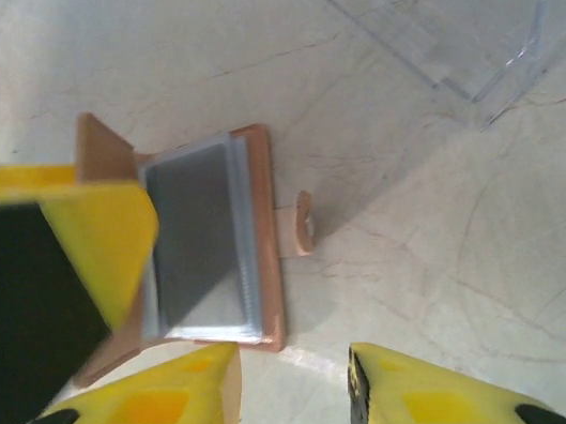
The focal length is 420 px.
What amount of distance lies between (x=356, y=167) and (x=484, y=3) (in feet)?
0.240

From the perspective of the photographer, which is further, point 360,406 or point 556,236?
point 556,236

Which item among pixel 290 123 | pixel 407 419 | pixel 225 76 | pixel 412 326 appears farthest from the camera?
pixel 225 76

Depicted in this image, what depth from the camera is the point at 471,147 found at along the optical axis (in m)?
0.147

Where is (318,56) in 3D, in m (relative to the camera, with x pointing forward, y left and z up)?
(0.180, -0.015, 0.067)

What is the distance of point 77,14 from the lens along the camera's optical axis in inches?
11.01

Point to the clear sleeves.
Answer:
(204, 235)

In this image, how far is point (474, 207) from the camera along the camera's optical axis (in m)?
0.147

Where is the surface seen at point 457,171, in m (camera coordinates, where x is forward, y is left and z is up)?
(0.150, -0.063, 0.014)

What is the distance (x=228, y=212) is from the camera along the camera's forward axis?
8.17 inches

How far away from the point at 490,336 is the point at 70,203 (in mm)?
137

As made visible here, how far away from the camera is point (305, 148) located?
0.184 meters

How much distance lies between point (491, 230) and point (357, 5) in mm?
103

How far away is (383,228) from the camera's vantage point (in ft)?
0.542

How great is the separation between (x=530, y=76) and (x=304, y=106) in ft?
0.285

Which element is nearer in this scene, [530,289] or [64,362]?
[64,362]

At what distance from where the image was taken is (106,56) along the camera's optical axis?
263 mm

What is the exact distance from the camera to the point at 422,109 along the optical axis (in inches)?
6.15
